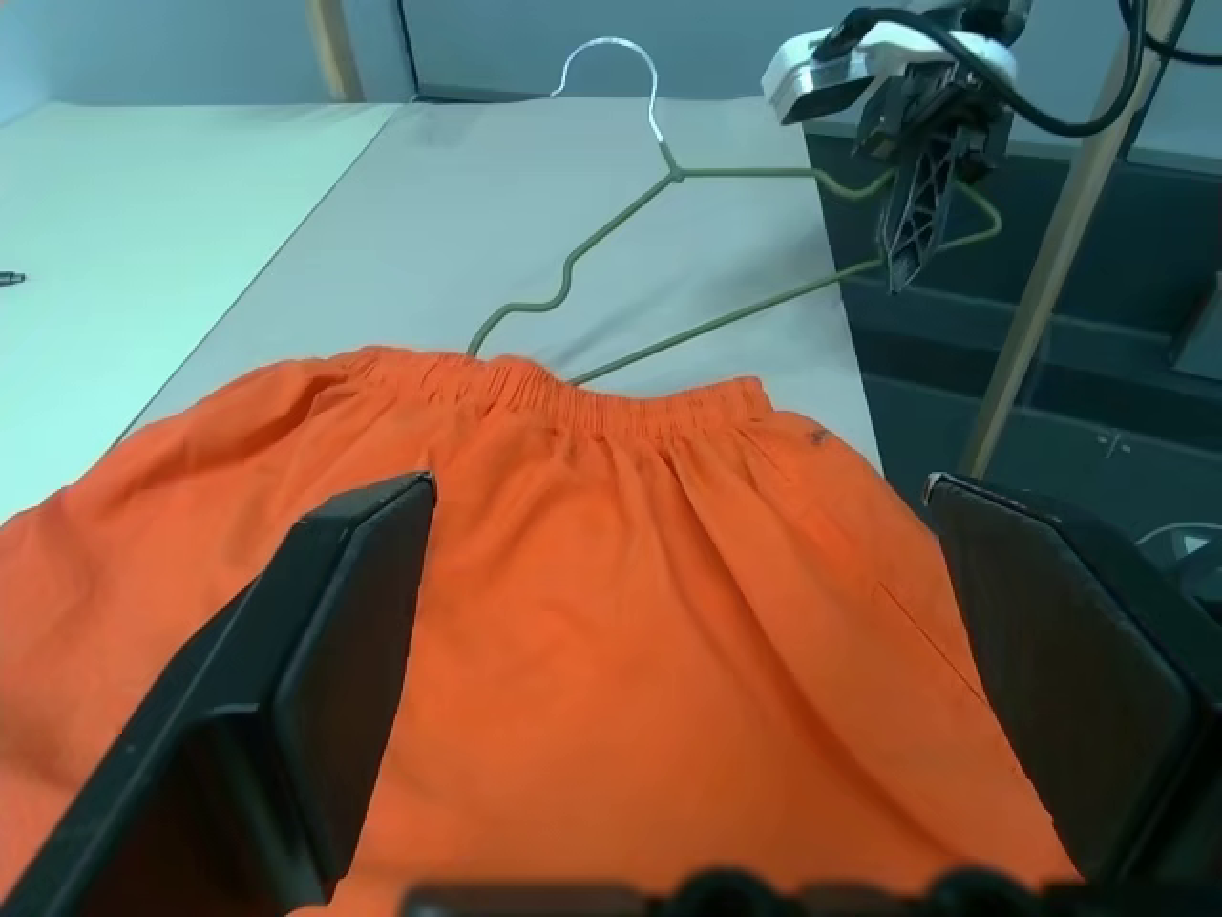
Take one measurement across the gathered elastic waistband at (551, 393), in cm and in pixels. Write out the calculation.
True size ≈ 19.9 cm
Endpoints: (365, 377), (769, 413)
Apparent size = √((769 - 365)² + (413 - 377)²) = 406 px
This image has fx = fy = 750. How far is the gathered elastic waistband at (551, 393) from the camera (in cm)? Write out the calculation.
Distance from the camera = focal length · true size / apparent size = 750 · 19.9 / 406 = 36.8 cm
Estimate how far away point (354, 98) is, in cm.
79.1
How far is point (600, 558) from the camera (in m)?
0.283
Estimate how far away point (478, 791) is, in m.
0.225
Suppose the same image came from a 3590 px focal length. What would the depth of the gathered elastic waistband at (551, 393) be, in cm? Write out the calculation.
Distance from the camera = focal length · true size / apparent size = 3590 · 19.9 / 406 = 176.0 cm
